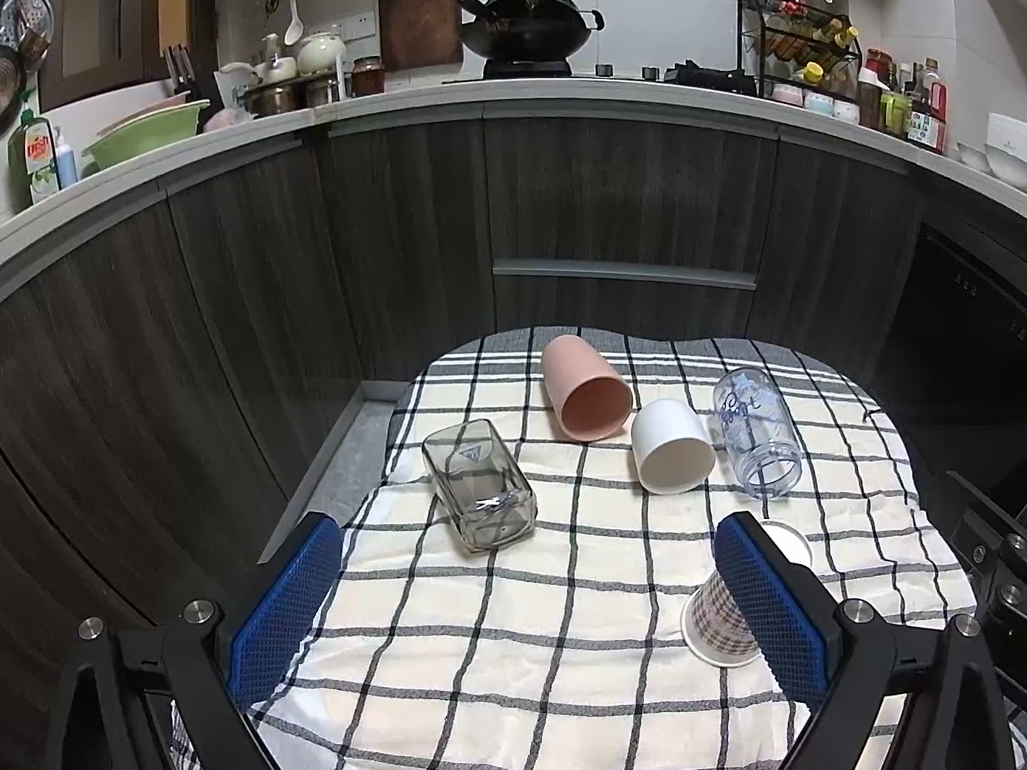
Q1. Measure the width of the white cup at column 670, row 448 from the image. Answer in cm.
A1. 7

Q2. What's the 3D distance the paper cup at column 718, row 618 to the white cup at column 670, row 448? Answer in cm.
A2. 15

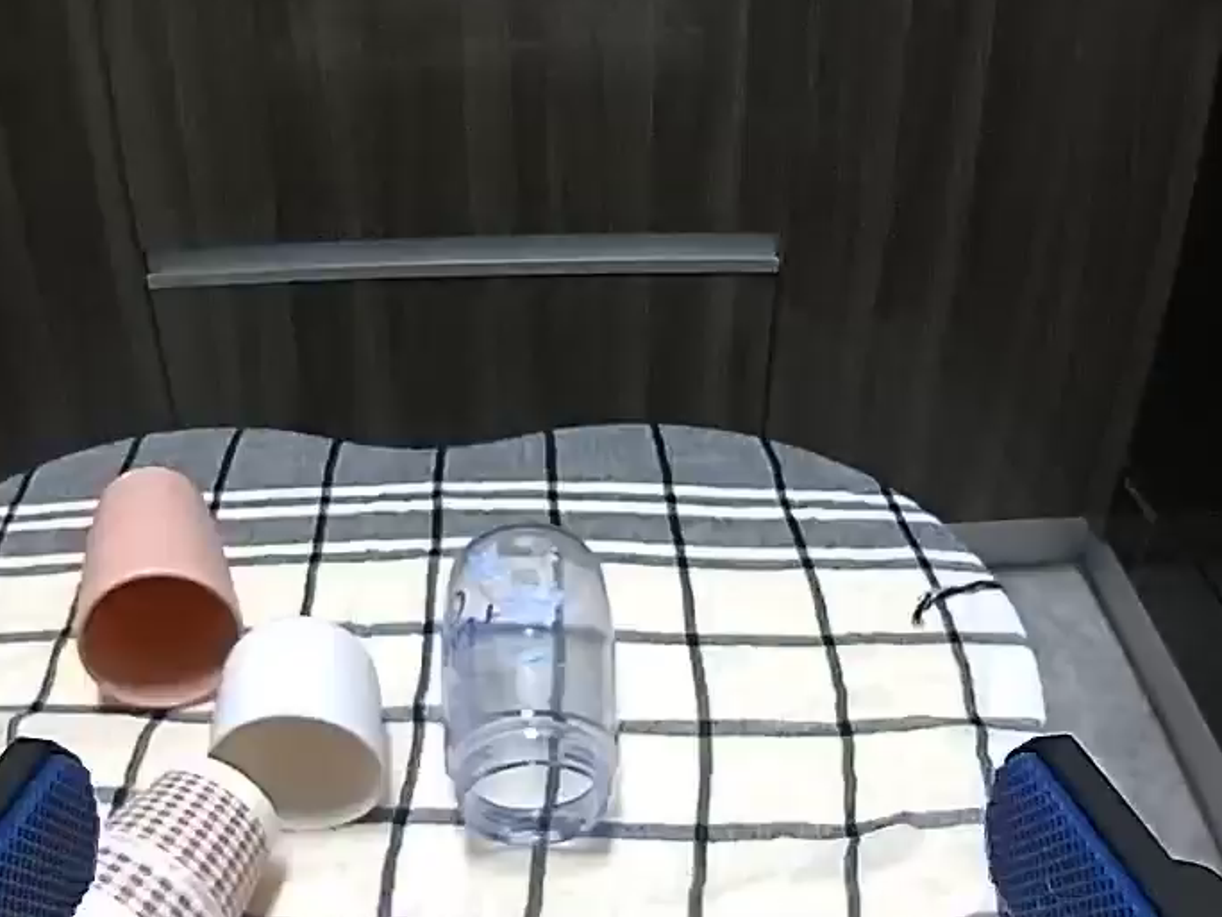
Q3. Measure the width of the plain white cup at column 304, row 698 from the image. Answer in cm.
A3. 6

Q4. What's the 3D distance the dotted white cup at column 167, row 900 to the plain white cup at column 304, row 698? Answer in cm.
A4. 9

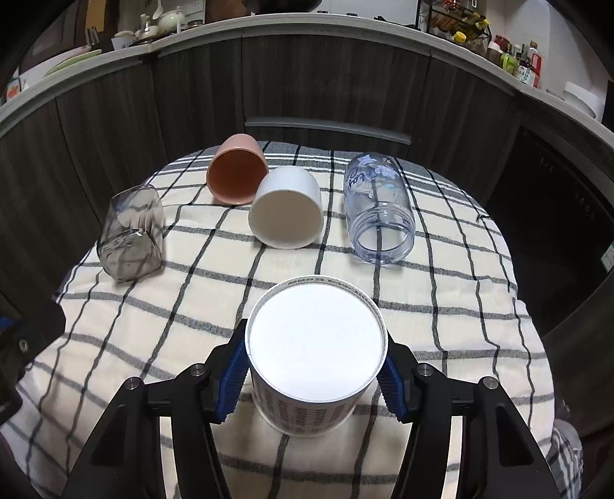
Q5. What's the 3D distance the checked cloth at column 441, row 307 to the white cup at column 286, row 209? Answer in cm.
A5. 17

